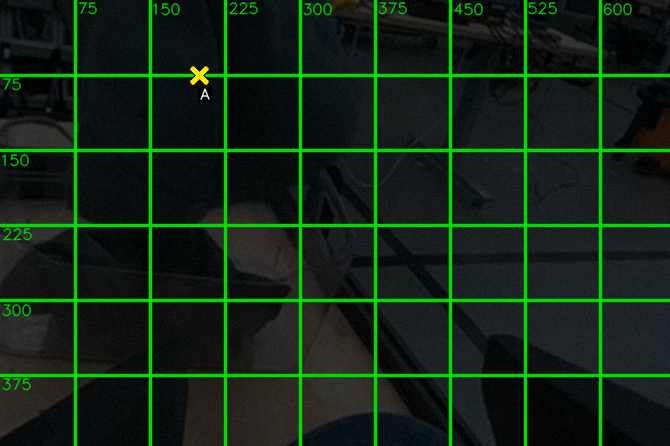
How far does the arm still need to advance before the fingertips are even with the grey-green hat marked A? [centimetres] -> 24.3 cm.
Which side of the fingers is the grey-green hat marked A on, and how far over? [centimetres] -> Left 4.8 cm.
